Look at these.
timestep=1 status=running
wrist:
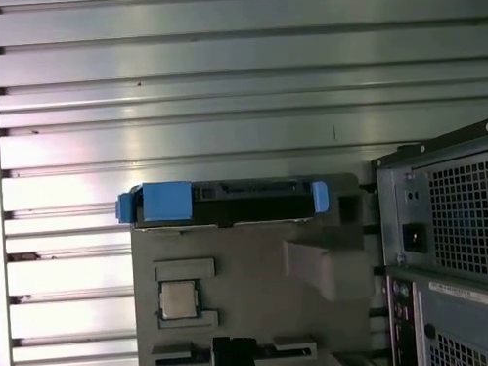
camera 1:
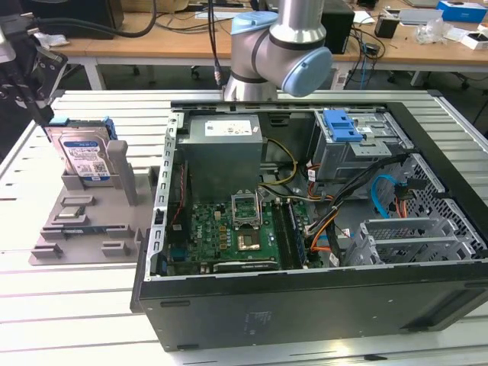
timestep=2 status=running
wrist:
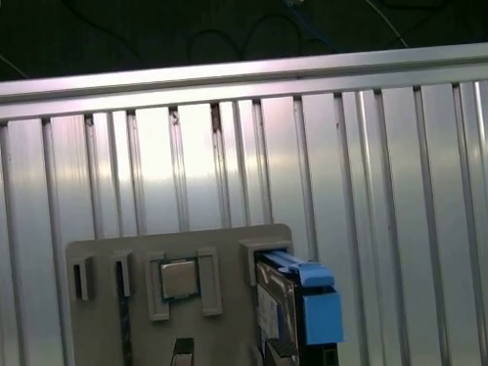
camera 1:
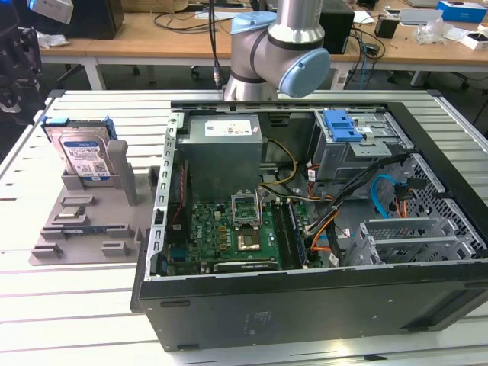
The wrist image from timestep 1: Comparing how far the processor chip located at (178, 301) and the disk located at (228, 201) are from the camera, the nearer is the disk.
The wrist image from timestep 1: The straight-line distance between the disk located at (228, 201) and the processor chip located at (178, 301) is 0.164 m.
